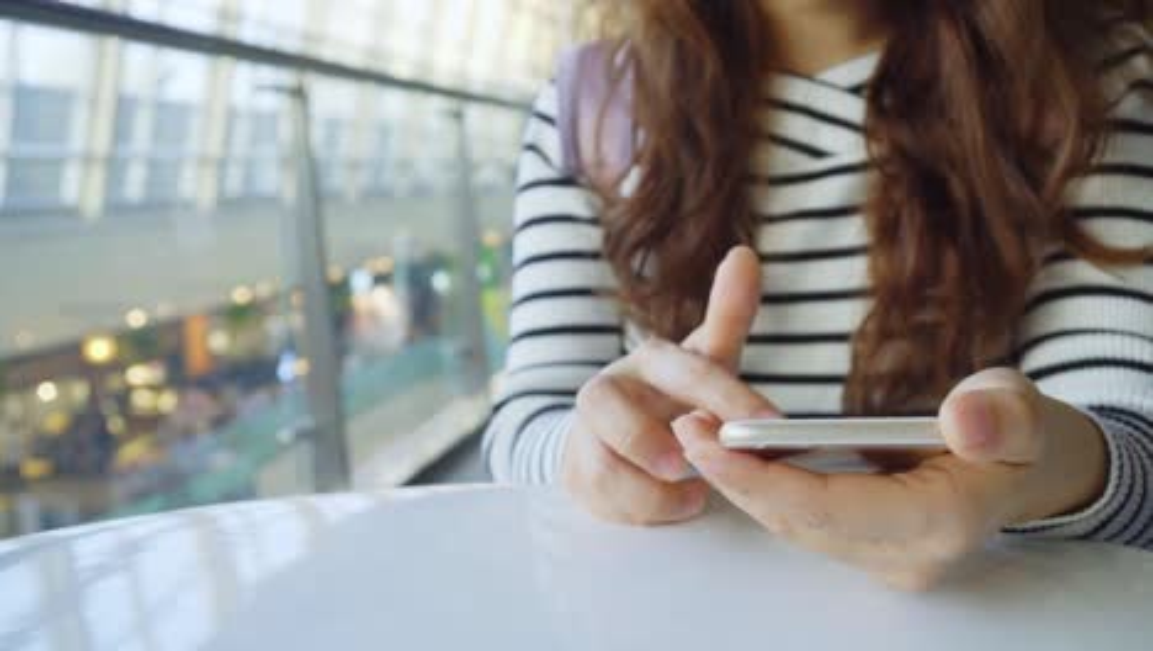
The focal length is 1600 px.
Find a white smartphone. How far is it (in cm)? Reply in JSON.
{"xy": [833, 435], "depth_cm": 76.8}
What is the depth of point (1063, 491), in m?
0.932
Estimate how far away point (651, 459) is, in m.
0.940
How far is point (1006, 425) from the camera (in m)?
0.799
